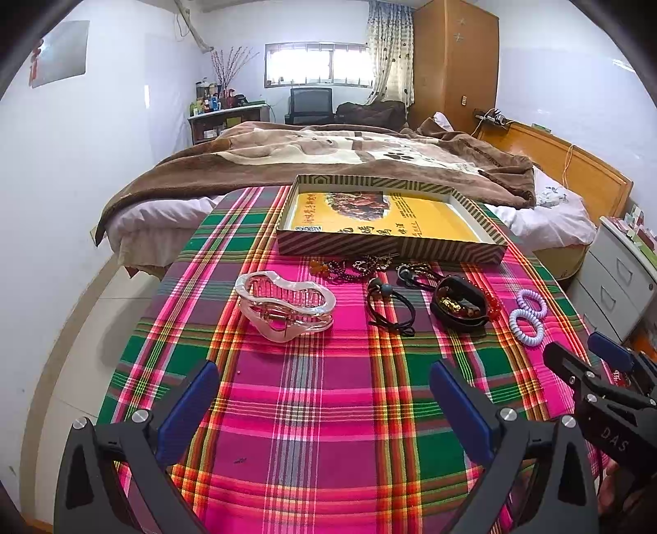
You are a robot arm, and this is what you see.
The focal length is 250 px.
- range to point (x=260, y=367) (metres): 0.196
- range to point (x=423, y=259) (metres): 0.313
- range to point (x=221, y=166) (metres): 0.673
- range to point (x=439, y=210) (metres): 0.430
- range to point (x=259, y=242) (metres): 0.333
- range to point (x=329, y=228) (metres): 0.359
